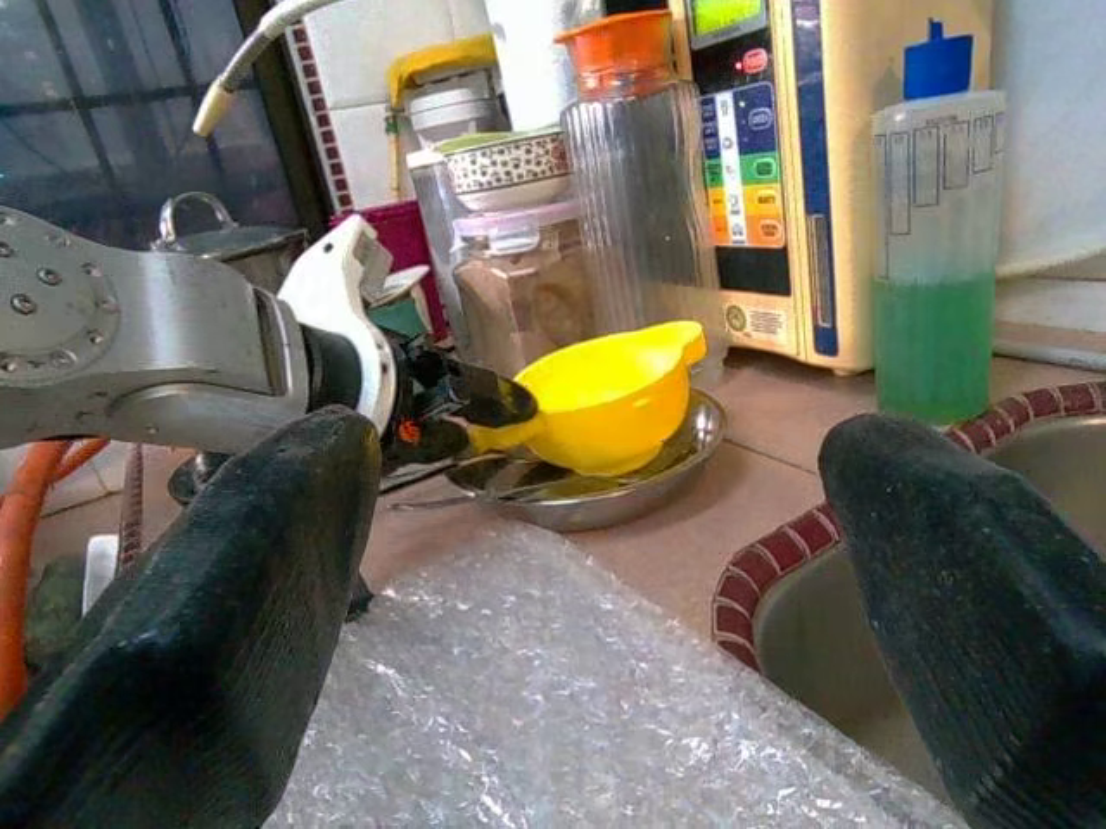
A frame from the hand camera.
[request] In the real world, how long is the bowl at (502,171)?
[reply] 86 mm
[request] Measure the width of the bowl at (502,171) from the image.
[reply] 52 mm
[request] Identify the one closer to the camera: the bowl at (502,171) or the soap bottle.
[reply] the soap bottle
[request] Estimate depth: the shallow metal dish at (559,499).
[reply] 337 mm
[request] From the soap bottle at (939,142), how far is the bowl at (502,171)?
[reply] 273 mm
